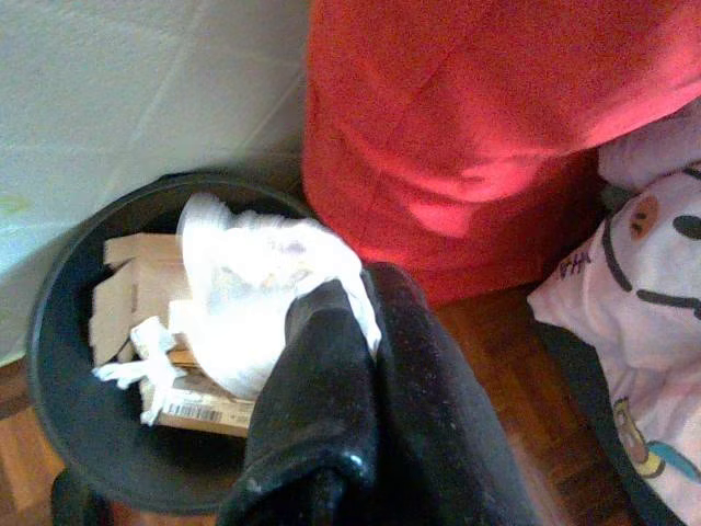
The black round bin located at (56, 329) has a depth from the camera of 40.2 centimetres.
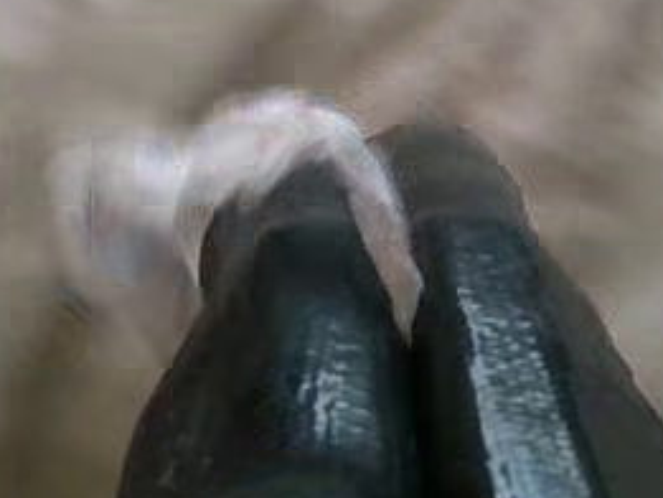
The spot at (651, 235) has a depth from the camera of 19.3 centimetres.
